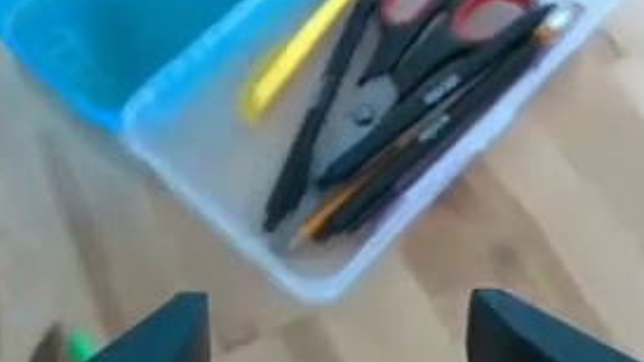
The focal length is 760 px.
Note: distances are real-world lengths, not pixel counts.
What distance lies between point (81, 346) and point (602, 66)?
0.277 meters

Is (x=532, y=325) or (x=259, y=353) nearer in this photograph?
(x=532, y=325)

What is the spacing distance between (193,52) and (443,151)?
0.125 m

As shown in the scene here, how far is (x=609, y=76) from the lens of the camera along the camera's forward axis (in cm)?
37.3

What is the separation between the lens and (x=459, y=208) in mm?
347

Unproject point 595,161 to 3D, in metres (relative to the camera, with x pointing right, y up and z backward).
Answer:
(0.123, 0.009, -0.351)

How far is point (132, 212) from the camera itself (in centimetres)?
36.2

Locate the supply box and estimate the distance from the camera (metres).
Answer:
(311, 41), 0.384 metres

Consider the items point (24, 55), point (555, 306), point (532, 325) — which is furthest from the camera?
point (24, 55)

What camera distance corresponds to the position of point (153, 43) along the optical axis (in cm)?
41.0

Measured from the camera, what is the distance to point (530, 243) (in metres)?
0.335

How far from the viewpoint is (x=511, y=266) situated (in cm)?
33.0

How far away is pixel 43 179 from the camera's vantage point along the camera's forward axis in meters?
0.377

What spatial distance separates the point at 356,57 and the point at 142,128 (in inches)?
4.37

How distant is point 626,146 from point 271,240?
0.166 meters

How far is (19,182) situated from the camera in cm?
37.7

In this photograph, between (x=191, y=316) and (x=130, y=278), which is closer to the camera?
(x=191, y=316)

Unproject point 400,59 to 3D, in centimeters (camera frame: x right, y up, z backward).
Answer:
(3.7, 5.8, -37.5)
